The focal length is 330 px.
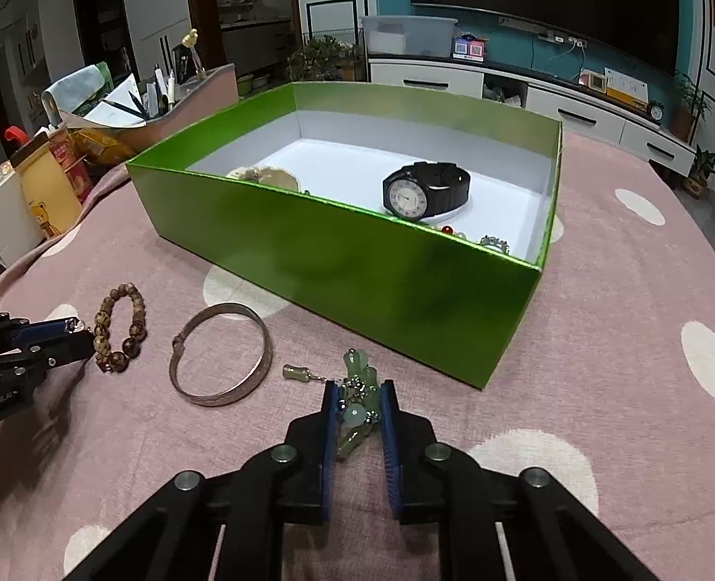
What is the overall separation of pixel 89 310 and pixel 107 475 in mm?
138

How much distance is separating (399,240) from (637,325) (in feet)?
0.57

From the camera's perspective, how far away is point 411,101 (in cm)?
25.2

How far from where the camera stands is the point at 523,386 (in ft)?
0.44

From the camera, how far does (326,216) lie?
11.3 cm

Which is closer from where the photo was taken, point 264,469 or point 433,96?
point 264,469

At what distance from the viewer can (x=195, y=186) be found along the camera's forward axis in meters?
0.15

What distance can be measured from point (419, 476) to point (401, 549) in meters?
0.05

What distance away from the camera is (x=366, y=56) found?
1404mm

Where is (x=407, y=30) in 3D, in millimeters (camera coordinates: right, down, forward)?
(245, -1333, 1245)

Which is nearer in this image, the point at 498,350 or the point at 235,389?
the point at 498,350

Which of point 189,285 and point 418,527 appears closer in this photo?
point 418,527

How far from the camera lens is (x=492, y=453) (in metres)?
0.11

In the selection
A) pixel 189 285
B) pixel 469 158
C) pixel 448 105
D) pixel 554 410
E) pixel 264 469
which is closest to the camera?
pixel 264 469

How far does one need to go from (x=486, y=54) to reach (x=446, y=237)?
204.2cm

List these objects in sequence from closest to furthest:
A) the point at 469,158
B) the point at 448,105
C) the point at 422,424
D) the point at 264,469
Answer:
the point at 264,469
the point at 422,424
the point at 448,105
the point at 469,158

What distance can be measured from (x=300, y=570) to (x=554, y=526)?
0.305ft

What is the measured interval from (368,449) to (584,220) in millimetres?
247

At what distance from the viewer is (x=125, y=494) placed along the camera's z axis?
0.10 meters

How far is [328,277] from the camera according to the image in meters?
0.14

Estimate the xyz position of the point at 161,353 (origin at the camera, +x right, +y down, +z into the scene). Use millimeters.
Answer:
(-112, 34, 158)

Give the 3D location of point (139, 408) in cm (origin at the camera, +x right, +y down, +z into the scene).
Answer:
(-11.5, 6.0, 13.4)

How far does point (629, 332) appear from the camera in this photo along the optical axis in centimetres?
14.5
